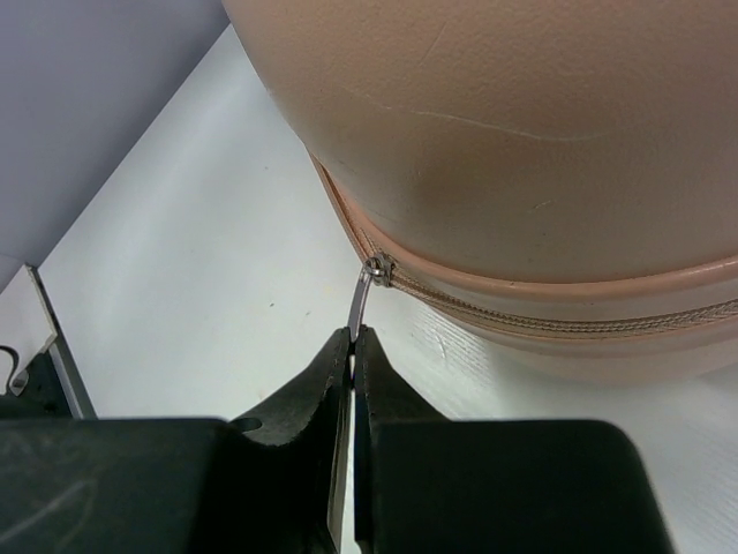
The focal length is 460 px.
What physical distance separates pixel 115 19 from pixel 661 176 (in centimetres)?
63.9

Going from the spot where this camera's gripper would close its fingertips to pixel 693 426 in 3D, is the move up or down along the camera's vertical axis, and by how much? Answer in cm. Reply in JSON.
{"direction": "down", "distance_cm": 4.0}

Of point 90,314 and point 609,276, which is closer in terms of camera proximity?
point 609,276

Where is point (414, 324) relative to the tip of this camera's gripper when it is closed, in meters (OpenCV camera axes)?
(0.033, 0.007, 0.129)

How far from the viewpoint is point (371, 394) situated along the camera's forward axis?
0.093 m

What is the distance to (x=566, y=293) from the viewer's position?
0.118 metres

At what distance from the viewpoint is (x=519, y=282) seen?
12.4cm

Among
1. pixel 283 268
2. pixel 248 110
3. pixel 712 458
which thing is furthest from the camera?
pixel 248 110

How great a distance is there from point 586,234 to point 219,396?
0.959ft

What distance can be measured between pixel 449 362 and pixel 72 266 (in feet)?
1.605

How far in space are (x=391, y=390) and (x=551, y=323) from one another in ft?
0.219

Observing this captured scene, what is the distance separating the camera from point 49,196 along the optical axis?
22.73 inches

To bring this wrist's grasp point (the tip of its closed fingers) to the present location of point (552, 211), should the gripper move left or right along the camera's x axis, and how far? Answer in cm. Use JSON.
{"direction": "right", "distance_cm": 4.5}

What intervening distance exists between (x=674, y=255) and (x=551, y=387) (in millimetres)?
137

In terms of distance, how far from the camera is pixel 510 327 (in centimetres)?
14.8

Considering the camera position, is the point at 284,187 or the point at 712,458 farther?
the point at 284,187

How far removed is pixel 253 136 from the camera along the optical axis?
0.463m

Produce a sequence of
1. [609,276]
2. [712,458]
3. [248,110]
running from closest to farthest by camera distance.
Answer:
1. [609,276]
2. [712,458]
3. [248,110]

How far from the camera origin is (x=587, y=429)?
0.035m

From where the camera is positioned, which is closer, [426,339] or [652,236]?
[652,236]

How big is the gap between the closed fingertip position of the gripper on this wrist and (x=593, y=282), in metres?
0.073

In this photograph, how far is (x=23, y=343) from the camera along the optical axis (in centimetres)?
50.6

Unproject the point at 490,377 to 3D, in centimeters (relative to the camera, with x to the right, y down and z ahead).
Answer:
(6.4, 5.0, 24.1)

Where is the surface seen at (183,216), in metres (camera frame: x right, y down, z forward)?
(-0.186, -0.066, 0.463)

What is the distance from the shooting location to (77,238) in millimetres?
565

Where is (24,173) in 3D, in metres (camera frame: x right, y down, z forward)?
(-0.414, -0.131, 0.552)

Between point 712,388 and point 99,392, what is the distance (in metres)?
0.441
